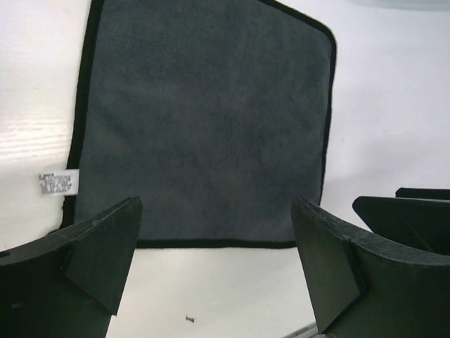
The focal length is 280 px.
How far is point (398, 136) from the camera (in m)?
0.427
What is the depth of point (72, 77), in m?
0.233
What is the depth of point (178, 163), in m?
0.276
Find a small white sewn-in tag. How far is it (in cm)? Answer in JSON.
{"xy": [57, 183], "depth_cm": 23.3}
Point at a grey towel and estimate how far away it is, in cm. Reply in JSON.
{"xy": [202, 121], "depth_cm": 28.5}
